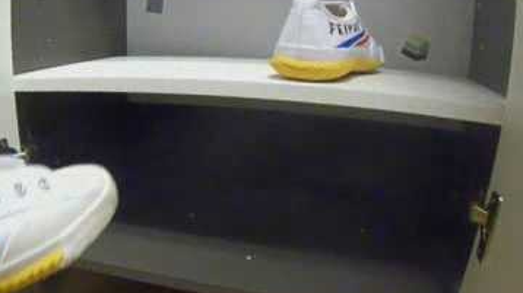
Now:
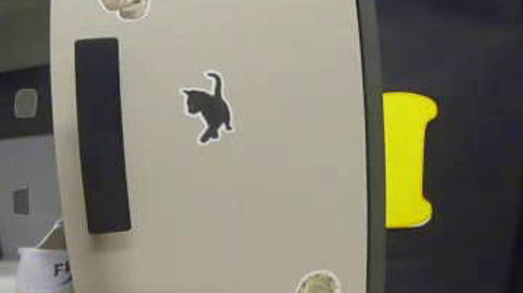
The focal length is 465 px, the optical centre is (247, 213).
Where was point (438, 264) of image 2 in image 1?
out of view
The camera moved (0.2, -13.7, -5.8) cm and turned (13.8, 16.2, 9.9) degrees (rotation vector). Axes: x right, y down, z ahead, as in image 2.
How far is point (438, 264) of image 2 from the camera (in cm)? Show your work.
In image 1: out of view, so can't triangulate
Depth by eye ≈ 98.2 cm
